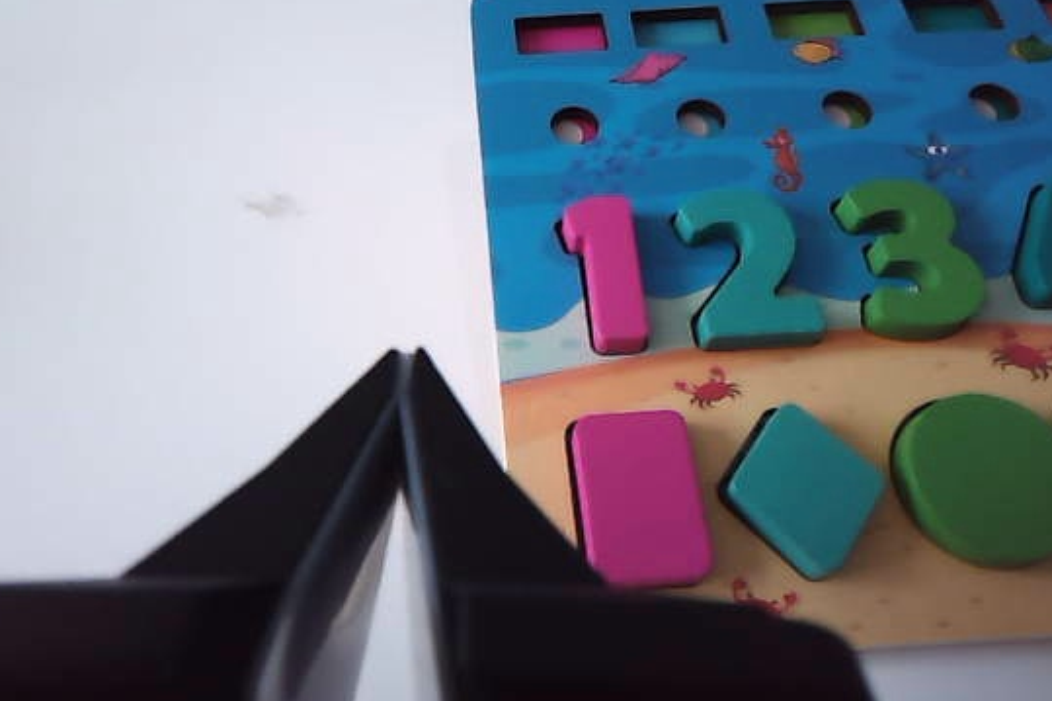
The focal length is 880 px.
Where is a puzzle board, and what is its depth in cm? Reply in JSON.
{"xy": [781, 86], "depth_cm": 23.0}
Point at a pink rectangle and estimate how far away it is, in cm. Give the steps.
Position in the image: (639, 493)
Endpoints: (578, 508), (699, 491)
Size in the image = √((699 - 578)² + (508 - 491)²) = 122 px
Actual size ≈ 2.3 cm
Depth = focal length × actual size / size in the image = 880 × 2.3 / 122 = 16.6 cm
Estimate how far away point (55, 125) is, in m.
0.321
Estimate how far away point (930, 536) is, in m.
0.170
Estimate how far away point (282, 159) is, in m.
0.303
